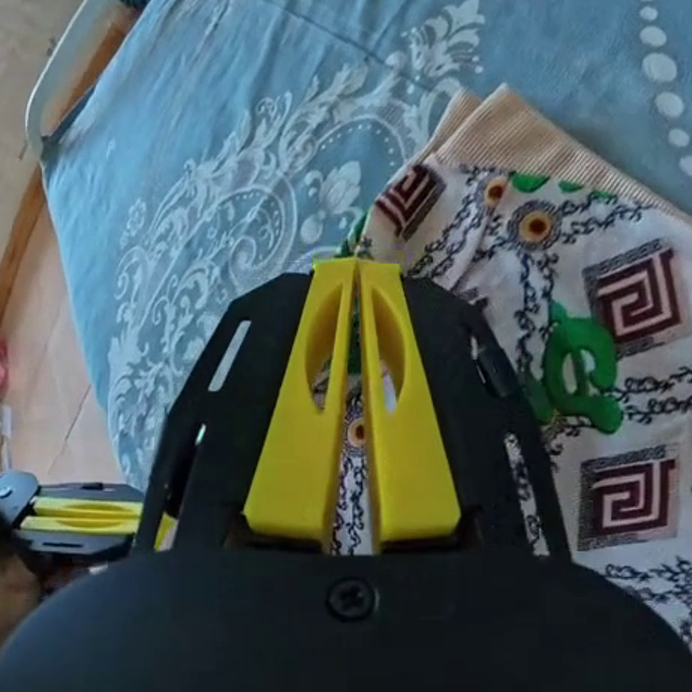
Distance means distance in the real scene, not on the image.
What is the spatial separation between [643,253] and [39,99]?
3.366 ft

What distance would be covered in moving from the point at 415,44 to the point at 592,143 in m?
0.169

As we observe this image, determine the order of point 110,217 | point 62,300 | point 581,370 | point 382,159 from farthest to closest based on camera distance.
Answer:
point 62,300 → point 110,217 → point 382,159 → point 581,370

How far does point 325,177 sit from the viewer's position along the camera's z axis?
31.7 centimetres

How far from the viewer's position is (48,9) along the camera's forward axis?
1.804m

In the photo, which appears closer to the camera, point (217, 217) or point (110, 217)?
point (217, 217)

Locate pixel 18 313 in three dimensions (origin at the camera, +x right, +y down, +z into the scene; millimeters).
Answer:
(-2839, -168, 3011)

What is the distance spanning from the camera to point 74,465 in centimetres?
210.2

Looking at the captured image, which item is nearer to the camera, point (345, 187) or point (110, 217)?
point (345, 187)

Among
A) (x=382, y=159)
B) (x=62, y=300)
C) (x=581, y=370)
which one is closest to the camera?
(x=581, y=370)

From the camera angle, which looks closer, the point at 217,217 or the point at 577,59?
the point at 577,59

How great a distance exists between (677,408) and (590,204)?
115 millimetres

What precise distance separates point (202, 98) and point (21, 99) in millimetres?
3120

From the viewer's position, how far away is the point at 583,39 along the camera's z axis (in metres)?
0.202

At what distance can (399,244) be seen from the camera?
0.829ft

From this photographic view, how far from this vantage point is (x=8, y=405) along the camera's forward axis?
119.66 inches

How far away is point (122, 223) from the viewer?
0.505 m

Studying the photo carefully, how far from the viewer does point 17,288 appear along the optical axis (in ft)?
10.288

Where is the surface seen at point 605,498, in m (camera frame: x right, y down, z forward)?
(0.131, 0.082, 0.186)

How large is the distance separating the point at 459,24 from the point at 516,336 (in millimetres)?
244

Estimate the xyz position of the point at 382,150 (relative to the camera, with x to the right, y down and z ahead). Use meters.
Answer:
(0.027, -0.144, 0.288)

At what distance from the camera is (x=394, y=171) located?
0.281 m

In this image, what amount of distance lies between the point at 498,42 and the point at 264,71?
25.4cm
